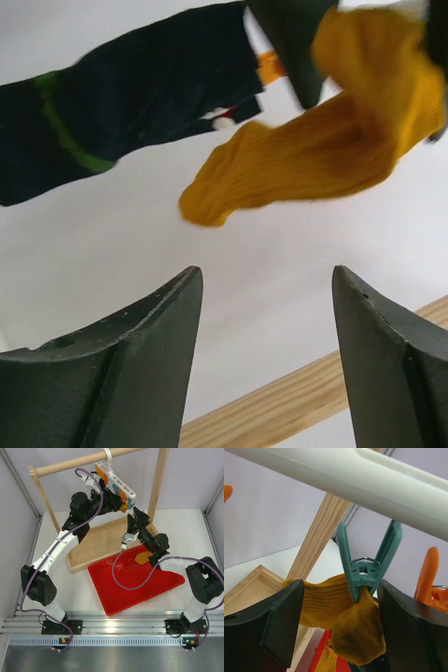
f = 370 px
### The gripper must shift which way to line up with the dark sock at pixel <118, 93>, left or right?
left

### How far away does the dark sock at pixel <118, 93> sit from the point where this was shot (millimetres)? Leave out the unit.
269

